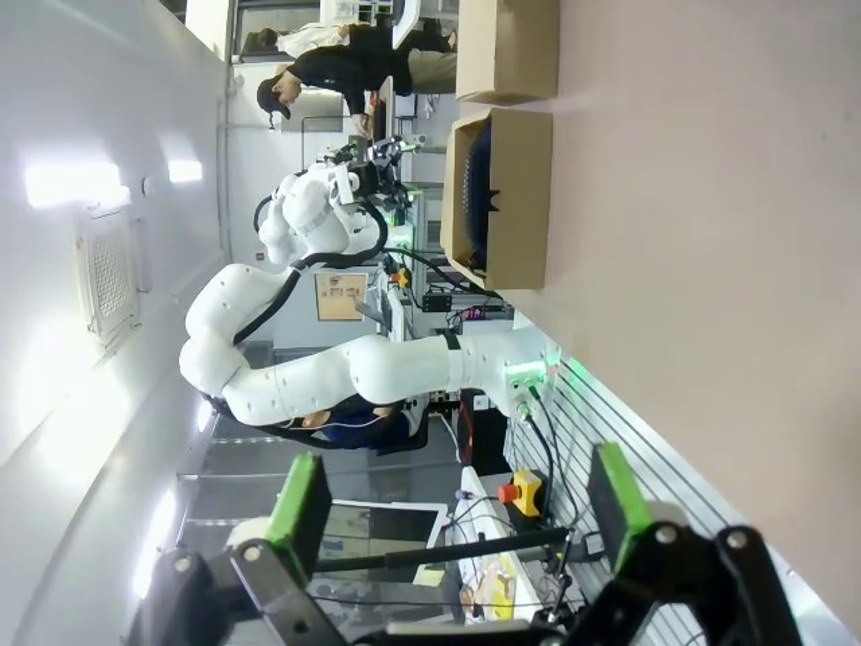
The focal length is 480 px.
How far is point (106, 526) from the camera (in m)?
2.350
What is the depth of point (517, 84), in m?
0.545
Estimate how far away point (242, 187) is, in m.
5.692
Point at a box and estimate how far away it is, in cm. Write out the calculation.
Position in the image: (521, 135)
Edge pixels: (490, 290), (502, 110)
Size in pixels = sqrt((502 - 490)**2 + (290 - 110)**2) = 180 px
Actual size ~ 23.6 cm
Depth = focal length * actual size / size in pixels = 480 * 23.6 / 180 = 62.9 cm
